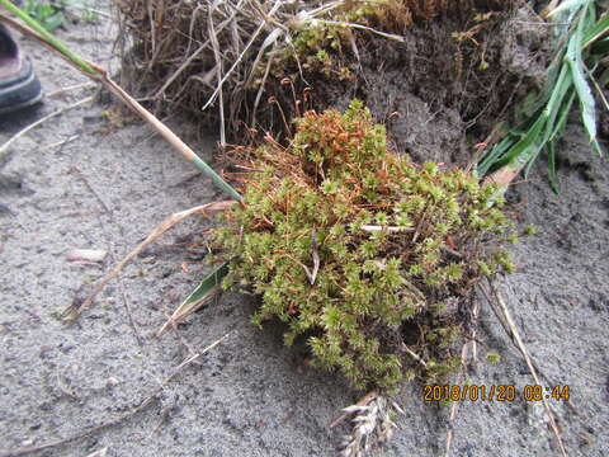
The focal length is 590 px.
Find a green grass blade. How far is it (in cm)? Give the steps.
Location: (581, 81)
Opposite edges: (580, 18), (593, 141)
Size in the image = √((593 − 580)² + (141 − 18)²) = 124 px
True size ≈ 5.2 cm
Depth = focal length × true size / size in the image = 590 × 5.2 / 124 = 24.7 cm
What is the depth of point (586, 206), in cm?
25.7
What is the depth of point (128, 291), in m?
0.225
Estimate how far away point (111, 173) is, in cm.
28.5
